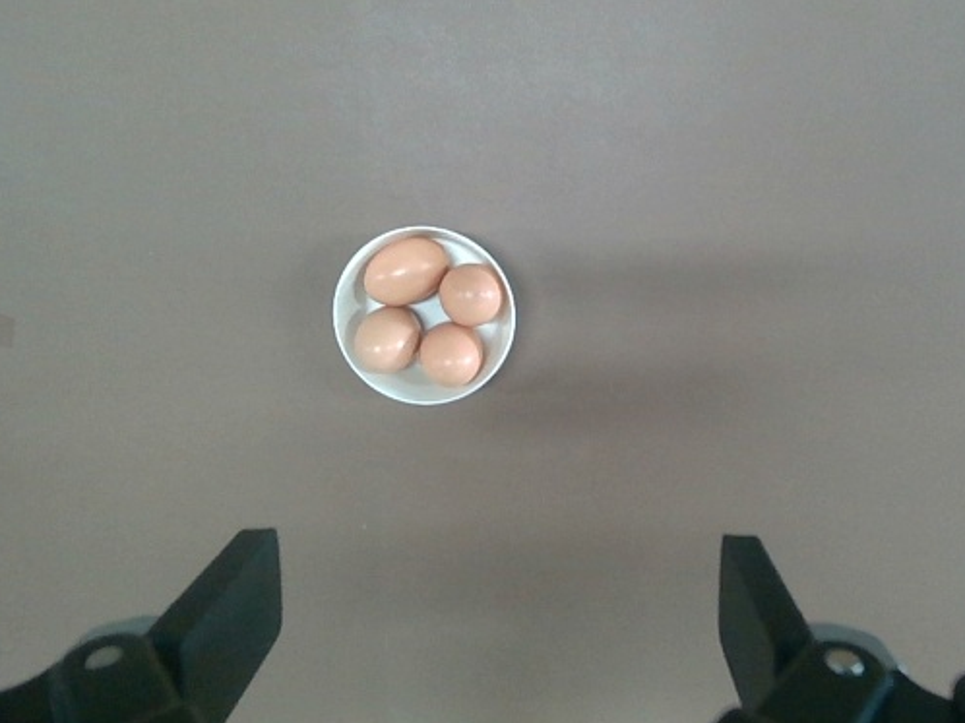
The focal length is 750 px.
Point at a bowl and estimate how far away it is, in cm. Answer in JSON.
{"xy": [407, 386], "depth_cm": 50.2}
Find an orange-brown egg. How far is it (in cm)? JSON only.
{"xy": [386, 338], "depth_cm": 48.9}
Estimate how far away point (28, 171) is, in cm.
51.5
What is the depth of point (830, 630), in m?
0.564
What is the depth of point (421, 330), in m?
0.510
